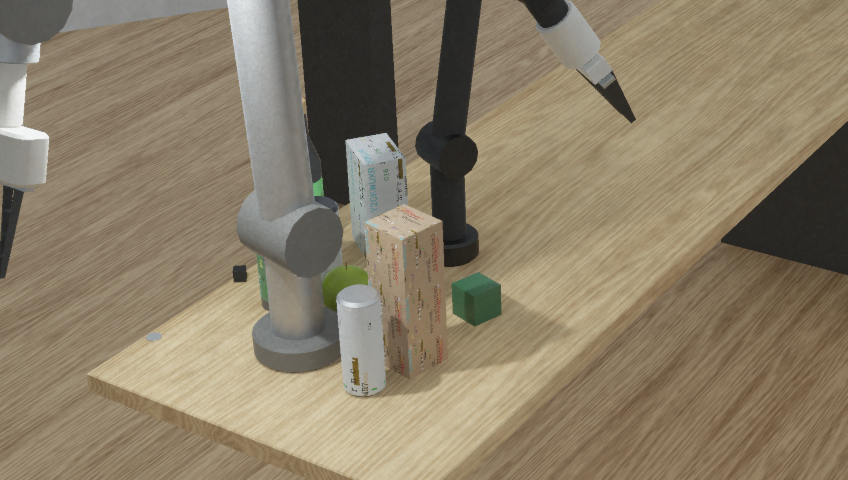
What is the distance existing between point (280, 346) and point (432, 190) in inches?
13.76

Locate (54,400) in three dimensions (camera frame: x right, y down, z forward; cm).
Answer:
(-76.2, 33.1, 331.3)

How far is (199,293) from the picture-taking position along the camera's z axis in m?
3.681

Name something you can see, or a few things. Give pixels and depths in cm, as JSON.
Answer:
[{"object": "cube", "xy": [476, 299], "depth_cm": 209.8}, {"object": "can", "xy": [361, 340], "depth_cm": 193.5}]

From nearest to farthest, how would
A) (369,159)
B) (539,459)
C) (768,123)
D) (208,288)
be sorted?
(369,159)
(768,123)
(539,459)
(208,288)

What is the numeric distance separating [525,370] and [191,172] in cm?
238.4

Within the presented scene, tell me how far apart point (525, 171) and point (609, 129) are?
0.208 meters

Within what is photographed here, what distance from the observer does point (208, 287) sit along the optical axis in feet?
12.152

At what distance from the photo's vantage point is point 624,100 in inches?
90.81

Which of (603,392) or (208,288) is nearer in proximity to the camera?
(603,392)

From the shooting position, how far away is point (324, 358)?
2032mm

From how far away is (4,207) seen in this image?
1694mm

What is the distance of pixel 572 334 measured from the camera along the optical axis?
2.087 metres

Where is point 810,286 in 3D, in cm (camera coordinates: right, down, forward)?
(86.4, 10.4, 359.2)

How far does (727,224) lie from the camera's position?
2365 millimetres

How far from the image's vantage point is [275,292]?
2.012 meters

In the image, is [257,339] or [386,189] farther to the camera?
[386,189]

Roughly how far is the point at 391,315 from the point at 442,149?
0.952 feet
